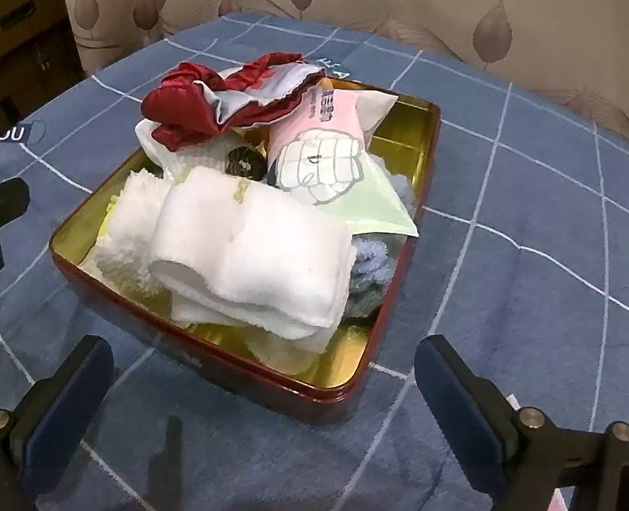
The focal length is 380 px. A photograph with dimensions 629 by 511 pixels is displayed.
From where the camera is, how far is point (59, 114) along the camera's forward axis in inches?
12.96

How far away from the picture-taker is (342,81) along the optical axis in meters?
0.280

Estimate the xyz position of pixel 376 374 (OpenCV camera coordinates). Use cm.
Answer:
(3.2, 6.0, 18.4)

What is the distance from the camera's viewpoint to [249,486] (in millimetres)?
146

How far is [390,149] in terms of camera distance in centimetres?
30.0

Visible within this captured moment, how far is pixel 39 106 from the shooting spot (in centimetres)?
67.6

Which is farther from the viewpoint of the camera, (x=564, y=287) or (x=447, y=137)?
(x=447, y=137)

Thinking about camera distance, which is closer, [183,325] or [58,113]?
[183,325]

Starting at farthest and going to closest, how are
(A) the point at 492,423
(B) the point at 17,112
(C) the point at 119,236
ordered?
(B) the point at 17,112 > (C) the point at 119,236 > (A) the point at 492,423

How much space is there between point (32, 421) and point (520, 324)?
9.23 inches

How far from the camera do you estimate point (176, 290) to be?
0.411 ft

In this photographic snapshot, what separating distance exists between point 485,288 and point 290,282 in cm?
14.7

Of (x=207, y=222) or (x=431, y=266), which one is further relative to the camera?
(x=431, y=266)

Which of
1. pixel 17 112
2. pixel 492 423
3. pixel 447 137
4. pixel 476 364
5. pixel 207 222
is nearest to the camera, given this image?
pixel 492 423

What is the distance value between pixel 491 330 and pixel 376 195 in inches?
4.17

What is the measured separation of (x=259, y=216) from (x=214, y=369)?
74mm

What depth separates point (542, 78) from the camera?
1.260 feet

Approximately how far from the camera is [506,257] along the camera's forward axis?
0.768 ft

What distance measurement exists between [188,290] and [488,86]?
0.422 metres

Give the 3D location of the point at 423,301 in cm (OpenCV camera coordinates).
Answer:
(6.3, 2.7, 21.2)

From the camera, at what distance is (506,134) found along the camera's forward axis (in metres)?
0.328

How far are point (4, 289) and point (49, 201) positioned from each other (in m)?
0.088

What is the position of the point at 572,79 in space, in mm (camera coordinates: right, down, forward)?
(338, -211, 359)
